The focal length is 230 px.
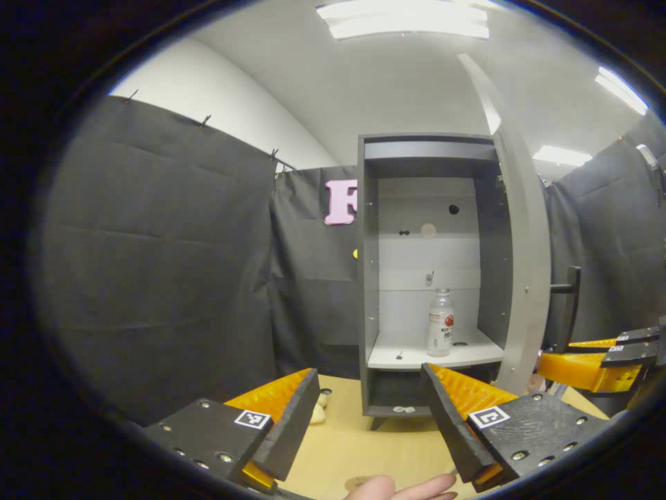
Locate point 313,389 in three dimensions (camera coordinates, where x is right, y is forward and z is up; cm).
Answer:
(-1.7, 11.7, -10.2)

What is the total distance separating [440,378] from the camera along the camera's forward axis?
0.099 meters

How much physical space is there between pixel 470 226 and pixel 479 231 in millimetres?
20

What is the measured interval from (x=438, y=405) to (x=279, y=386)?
8.8 cm

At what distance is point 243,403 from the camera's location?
3.13 inches

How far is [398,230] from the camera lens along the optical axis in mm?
398

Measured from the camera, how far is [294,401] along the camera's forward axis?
0.088 metres

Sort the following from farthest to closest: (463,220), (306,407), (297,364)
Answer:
(297,364) > (463,220) > (306,407)

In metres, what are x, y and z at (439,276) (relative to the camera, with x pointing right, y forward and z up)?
(0.197, 0.377, -0.057)

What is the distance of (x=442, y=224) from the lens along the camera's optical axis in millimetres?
376

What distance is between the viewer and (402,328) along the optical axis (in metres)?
0.396

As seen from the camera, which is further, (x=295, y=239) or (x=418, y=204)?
(x=295, y=239)

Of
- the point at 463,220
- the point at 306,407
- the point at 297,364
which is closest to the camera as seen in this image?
the point at 306,407

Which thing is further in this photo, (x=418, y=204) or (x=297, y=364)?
(x=297, y=364)

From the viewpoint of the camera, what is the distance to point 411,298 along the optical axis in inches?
15.43

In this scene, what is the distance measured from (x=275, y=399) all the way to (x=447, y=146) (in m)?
0.360

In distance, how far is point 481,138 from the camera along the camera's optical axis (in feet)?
0.765

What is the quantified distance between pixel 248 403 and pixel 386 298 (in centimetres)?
35.6

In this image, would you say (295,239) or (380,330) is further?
(295,239)

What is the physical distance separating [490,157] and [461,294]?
0.935ft

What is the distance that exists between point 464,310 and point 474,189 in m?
0.276

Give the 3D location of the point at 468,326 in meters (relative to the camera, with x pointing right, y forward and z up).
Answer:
(0.265, 0.358, -0.176)

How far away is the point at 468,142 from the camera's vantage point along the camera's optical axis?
0.244 meters
